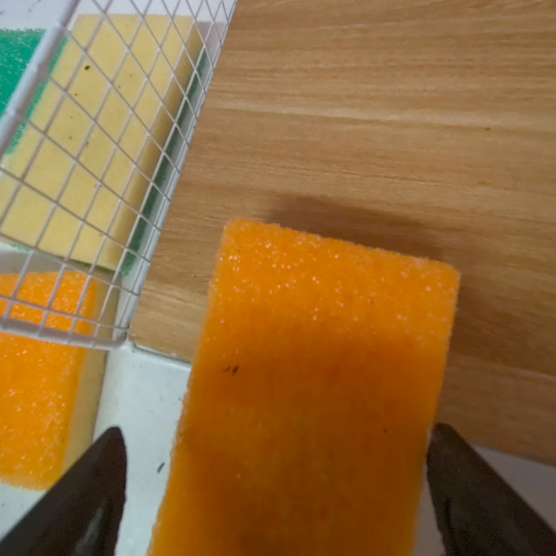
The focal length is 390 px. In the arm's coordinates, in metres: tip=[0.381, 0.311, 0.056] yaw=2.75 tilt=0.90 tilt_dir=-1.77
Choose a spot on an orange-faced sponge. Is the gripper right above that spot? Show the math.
Orange-faced sponge: pixel (321, 350)
Spot straight below the gripper: (274, 443)
Offset right in the picture ≈ 0.014 m
Offset up in the picture ≈ 0.022 m
Picture right, in the arm's axes = (cos(yaw), sin(yaw)) = (cos(2.75), sin(2.75)) = (-0.924, 0.382)
Picture up, in the arm's axes = (-sin(yaw), cos(yaw)) = (-0.382, -0.924)
Move = offset right × picture right + offset up × picture up = 0.014 × (-0.924, 0.382) + 0.022 × (-0.382, -0.924) = (-0.021, -0.015) m
Goal = tip + move = (0.381, 0.311) + (-0.021, -0.015) = (0.360, 0.296) m
Distance to move = √((-0.021)² + (-0.015)²) = 0.026 m
Lined up (within 0.02 m)? 0.026 ≥ 0.02, so no
